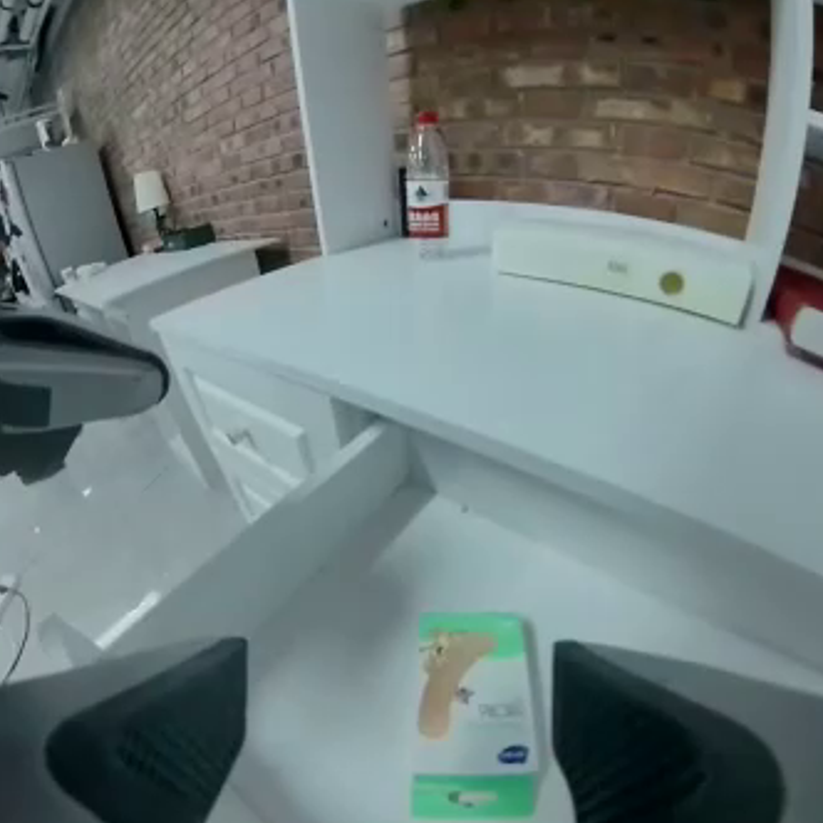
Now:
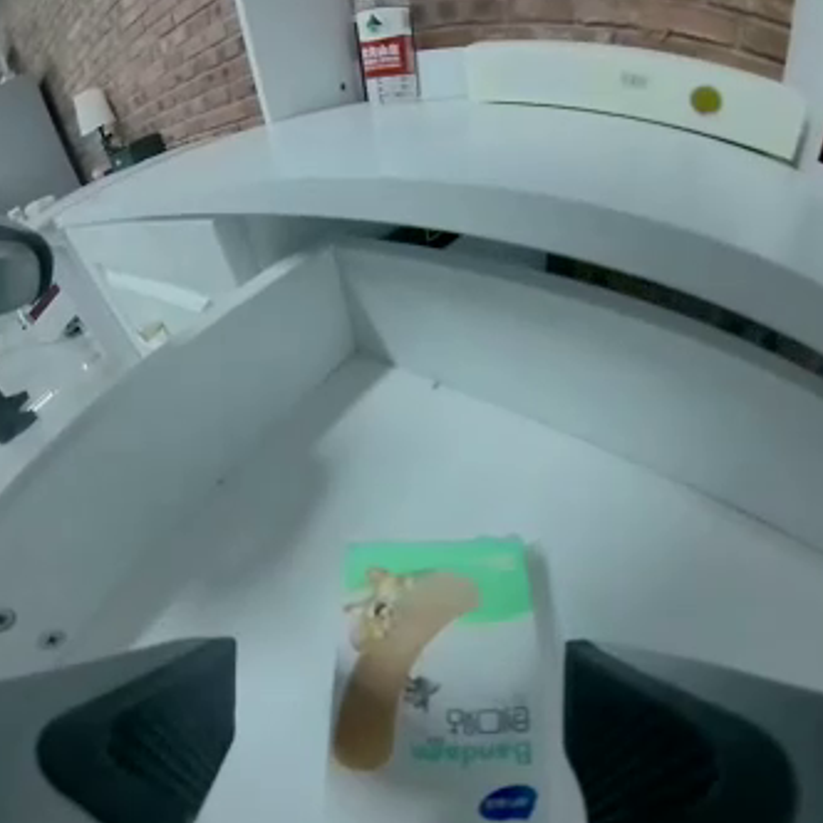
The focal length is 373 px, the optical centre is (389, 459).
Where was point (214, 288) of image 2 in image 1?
[306, 424]
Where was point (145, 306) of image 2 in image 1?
[233, 415]
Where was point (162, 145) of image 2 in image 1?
[212, 235]
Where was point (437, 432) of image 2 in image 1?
[467, 542]
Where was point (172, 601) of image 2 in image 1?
[293, 648]
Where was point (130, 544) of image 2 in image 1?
[261, 609]
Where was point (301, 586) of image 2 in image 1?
[384, 639]
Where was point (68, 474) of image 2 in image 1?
[242, 563]
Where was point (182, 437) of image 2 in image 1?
[305, 540]
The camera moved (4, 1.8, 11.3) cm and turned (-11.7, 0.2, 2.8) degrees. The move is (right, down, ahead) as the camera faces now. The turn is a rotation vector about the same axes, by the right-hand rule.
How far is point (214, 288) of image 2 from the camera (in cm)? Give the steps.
Same point in image 1: (306, 424)
Lens distortion: too large to triangulate
Depth by eye: about 22.1 cm
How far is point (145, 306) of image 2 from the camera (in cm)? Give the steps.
Same point in image 1: (233, 415)
Lens distortion: too large to triangulate
Depth by eye: about 33.1 cm
